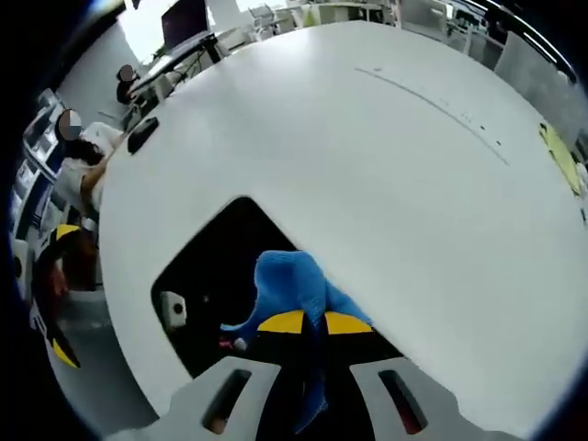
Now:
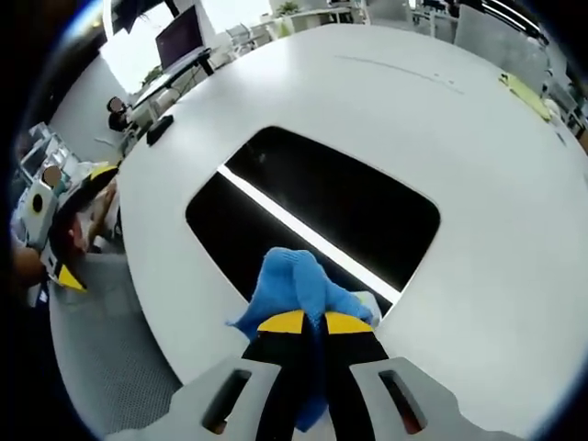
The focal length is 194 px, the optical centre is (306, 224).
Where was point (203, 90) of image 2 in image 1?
[199, 88]
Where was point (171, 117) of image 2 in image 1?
[156, 120]
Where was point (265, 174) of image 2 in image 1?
[233, 286]
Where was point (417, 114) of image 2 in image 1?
[456, 213]
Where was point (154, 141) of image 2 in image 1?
[136, 148]
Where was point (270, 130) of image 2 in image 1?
[248, 206]
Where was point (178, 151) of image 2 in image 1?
[153, 181]
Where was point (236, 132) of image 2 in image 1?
[211, 185]
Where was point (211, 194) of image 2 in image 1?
[177, 282]
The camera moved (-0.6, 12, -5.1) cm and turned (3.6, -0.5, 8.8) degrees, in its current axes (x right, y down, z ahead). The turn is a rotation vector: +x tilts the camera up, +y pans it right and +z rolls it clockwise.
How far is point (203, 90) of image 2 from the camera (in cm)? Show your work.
Match in image 1: (199, 88)
Lens distortion: too large to triangulate
Depth ≈ 41.5 cm
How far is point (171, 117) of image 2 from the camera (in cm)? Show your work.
Match in image 1: (156, 120)
Lens distortion: too large to triangulate
Depth ≈ 36.0 cm
